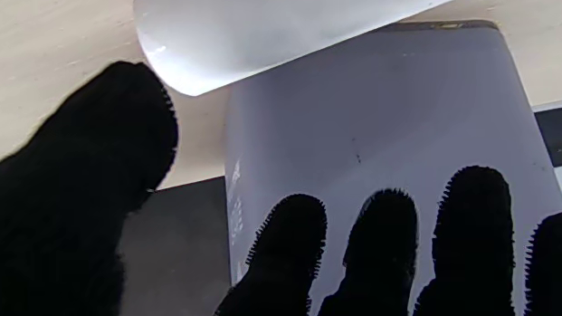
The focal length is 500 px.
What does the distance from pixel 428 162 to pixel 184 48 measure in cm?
11.9

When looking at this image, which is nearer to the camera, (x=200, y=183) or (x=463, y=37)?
(x=463, y=37)

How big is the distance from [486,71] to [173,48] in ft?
0.53

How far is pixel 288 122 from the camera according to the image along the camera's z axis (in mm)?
228

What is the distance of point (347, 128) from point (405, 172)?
3.3cm

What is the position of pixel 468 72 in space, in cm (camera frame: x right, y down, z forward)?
(9.4, -4.3, 24.3)

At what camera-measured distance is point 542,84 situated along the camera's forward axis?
370 millimetres

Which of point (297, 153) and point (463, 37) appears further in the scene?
point (463, 37)

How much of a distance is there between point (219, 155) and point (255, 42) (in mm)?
280

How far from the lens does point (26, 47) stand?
223 millimetres

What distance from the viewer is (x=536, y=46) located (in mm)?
298

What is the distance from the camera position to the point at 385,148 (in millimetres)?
222

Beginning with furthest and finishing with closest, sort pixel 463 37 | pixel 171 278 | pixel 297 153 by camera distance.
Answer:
pixel 171 278, pixel 463 37, pixel 297 153

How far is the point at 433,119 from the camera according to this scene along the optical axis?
0.23m

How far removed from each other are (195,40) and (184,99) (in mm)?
143

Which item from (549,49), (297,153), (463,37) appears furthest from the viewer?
(549,49)

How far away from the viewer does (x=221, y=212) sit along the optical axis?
0.59 metres

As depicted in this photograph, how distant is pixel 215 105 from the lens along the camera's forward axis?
321mm

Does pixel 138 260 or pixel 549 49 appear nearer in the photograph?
pixel 549 49

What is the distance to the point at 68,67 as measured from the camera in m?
0.25

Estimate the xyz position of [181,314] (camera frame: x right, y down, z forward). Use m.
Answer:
(-0.113, 0.179, 0.573)

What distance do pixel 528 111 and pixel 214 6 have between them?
6.95 inches

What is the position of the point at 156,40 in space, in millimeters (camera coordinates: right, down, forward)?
(-41, -39, 168)
